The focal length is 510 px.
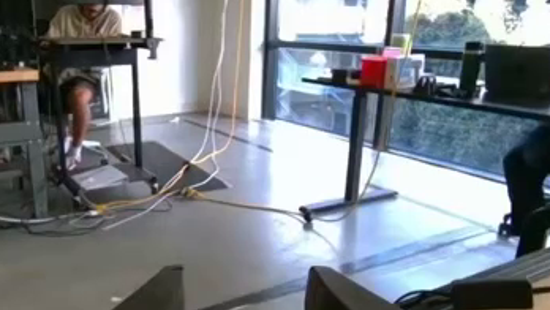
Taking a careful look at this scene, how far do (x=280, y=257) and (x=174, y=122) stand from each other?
2.690 m

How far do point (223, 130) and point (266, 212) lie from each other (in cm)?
183.8

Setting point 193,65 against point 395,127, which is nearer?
point 395,127

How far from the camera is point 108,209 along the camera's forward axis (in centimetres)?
282.3

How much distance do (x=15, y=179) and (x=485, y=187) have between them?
3.019 meters

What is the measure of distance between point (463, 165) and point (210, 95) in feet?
7.406

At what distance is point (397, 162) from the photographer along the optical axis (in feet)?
13.076

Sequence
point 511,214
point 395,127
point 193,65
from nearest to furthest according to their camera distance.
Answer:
point 511,214
point 395,127
point 193,65

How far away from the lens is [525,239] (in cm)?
66.9

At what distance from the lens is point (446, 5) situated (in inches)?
142.87

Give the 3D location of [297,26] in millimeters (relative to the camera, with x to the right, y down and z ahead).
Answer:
(173, -1091, 4556)

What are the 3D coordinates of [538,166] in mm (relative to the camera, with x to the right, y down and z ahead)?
(1233, 65, 2622)

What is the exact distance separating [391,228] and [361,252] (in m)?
0.390

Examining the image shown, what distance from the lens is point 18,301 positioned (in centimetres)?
188.2

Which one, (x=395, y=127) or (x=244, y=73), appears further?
(x=244, y=73)

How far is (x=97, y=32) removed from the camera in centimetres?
251.0

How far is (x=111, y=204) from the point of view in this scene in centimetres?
290.4

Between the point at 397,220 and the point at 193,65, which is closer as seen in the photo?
the point at 397,220

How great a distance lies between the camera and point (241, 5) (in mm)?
4655

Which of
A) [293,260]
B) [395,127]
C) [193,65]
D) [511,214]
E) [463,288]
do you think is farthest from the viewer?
[193,65]

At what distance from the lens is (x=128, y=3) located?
254.1 cm

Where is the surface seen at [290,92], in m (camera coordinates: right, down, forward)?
(0.113, -0.550, 4.710)

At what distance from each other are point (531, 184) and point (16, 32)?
2636 mm
